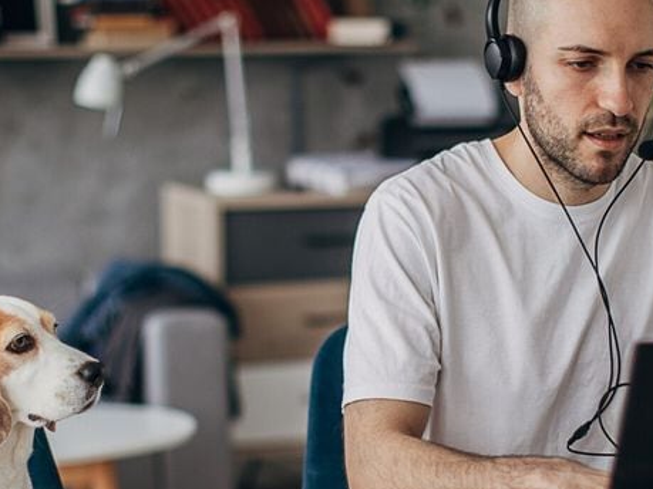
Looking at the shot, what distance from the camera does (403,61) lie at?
4830 mm

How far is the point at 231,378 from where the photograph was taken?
12.8 feet

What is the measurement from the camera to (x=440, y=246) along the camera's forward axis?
71.0 inches

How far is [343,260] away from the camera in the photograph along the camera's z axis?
14.1 ft

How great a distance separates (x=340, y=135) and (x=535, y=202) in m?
2.99

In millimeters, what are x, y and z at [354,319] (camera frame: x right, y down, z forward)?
(32, 84, 1781)

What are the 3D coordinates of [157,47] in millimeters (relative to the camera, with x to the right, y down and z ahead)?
(-470, -547, 4418)

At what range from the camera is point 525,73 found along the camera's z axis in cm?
186

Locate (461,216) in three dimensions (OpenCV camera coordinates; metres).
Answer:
(0.16, -0.03, 1.84)

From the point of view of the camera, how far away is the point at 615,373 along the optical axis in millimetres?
1850

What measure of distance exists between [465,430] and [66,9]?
9.68 ft

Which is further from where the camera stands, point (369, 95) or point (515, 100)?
point (369, 95)

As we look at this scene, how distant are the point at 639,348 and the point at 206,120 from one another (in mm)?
3636

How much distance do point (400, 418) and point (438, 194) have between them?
29 centimetres

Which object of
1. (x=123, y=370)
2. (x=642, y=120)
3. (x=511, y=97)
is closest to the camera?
(x=642, y=120)

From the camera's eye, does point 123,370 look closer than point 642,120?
No

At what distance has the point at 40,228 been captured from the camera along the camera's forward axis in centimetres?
455

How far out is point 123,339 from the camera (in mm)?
3823

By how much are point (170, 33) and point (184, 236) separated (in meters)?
0.56

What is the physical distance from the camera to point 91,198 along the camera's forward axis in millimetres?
4581

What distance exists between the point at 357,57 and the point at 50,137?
0.96 metres

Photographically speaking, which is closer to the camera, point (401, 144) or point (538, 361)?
point (538, 361)

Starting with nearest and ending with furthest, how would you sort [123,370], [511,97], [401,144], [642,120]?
1. [642,120]
2. [511,97]
3. [123,370]
4. [401,144]
